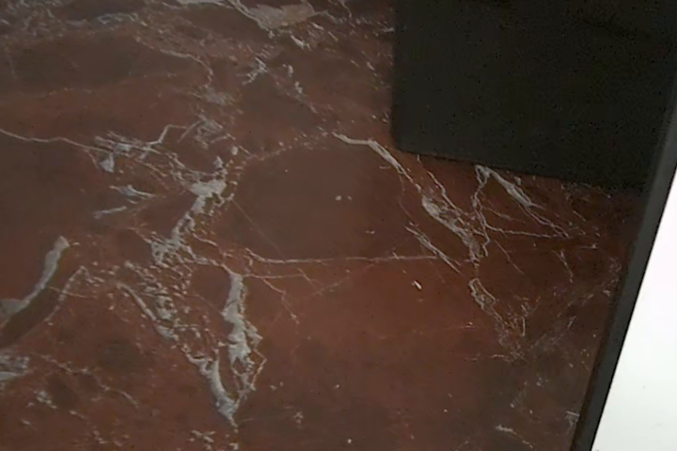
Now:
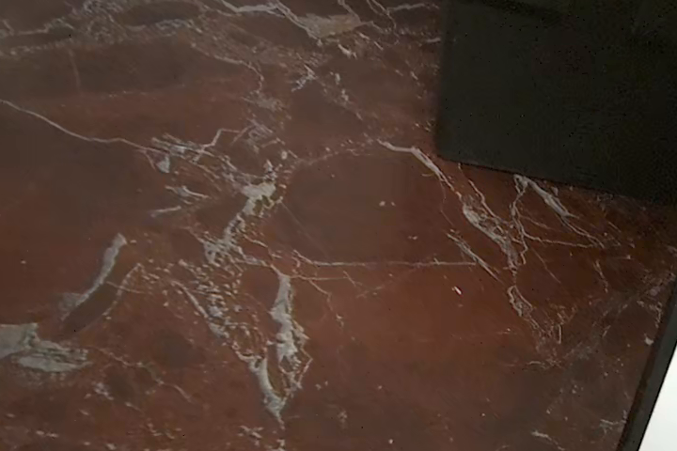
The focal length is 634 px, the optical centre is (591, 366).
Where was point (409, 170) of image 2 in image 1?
[366, 163]
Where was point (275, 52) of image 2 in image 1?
[225, 44]
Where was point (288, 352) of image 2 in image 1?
[240, 353]
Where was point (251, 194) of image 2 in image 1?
[200, 192]
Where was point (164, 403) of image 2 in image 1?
[110, 410]
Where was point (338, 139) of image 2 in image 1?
[292, 133]
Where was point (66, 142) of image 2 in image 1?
[3, 142]
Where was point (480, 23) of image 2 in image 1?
[429, 9]
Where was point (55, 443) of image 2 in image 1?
out of view
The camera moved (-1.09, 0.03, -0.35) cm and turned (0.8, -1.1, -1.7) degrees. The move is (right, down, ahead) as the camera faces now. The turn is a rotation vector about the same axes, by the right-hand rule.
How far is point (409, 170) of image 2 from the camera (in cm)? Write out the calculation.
Match in image 1: (366, 163)
Lens distortion: small, but non-square pixels can throw off triangulation
Depth ≈ 33.7 cm
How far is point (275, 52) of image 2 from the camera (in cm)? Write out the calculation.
Match in image 1: (225, 44)
Lens distortion: small, but non-square pixels can throw off triangulation
Depth ≈ 34.8 cm
